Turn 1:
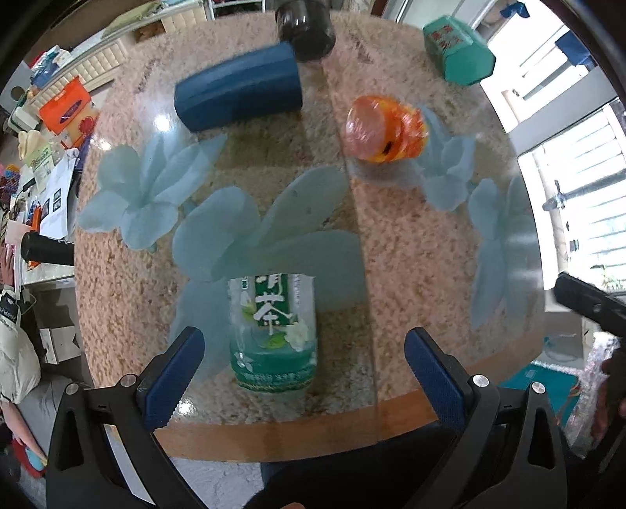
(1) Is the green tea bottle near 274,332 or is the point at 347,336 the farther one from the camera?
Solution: the point at 347,336
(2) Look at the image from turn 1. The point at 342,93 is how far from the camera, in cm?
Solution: 22.8 centimeters
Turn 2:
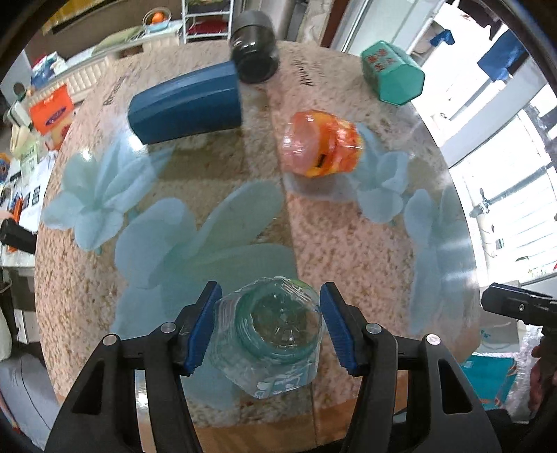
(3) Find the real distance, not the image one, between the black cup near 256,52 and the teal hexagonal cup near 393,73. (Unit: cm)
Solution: 21.6 centimeters
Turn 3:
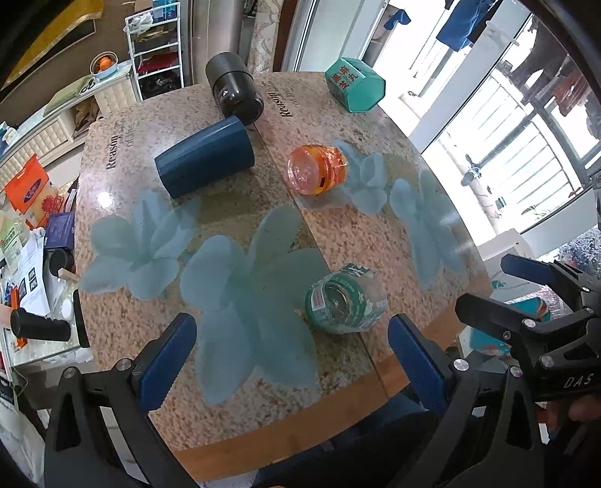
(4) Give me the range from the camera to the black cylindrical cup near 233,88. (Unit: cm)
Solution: 27.9 centimeters
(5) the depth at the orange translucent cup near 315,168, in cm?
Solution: 25.5 centimeters
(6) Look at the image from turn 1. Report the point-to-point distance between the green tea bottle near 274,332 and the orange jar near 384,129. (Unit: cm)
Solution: 16.9 centimeters
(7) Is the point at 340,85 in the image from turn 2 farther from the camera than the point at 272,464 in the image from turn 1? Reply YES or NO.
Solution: YES
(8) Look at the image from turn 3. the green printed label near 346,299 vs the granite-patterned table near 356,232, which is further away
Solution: the granite-patterned table
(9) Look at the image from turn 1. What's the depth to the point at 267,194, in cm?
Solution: 20.9 centimeters
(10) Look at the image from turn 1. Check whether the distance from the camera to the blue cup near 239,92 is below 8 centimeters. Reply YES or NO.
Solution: NO
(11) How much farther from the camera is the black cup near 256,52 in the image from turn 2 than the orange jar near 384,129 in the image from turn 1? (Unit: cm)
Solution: 3.2 centimeters
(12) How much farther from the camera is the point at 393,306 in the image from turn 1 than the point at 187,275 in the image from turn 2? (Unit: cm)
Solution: 4.0 centimeters
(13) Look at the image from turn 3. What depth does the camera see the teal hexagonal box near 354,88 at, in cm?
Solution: 34.4 centimeters
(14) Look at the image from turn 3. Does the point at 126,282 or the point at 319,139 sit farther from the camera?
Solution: the point at 319,139
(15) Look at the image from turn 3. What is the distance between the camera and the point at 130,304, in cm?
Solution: 21.2 centimeters
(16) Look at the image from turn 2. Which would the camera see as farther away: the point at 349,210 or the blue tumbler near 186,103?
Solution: the point at 349,210
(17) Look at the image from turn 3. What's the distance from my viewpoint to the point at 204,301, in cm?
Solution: 23.5 centimeters
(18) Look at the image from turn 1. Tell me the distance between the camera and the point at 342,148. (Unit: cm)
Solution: 22.0 centimeters
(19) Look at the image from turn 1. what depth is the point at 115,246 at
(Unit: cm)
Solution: 18.9 centimeters
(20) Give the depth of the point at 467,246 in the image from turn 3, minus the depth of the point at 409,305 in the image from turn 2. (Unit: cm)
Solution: 15.8 centimeters
